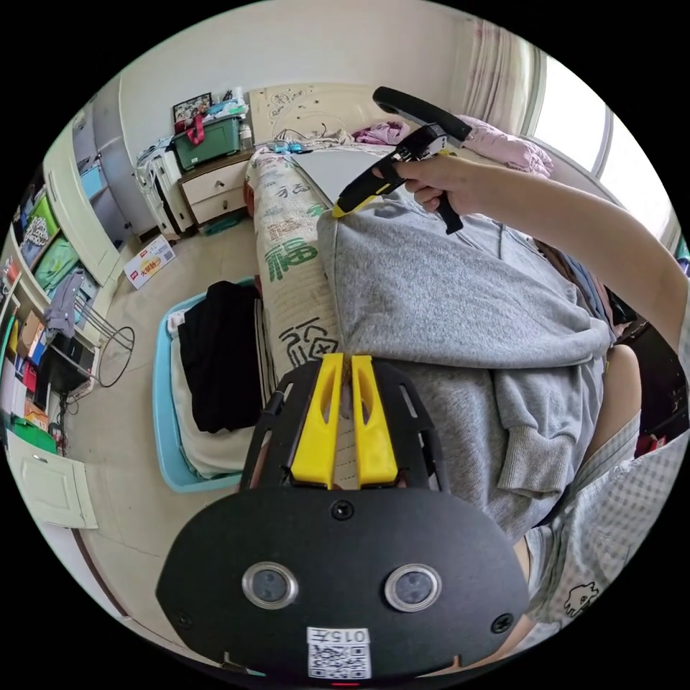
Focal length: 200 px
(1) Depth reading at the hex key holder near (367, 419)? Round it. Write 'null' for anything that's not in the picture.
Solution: null
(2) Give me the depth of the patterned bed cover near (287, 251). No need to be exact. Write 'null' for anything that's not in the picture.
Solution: 317 millimeters
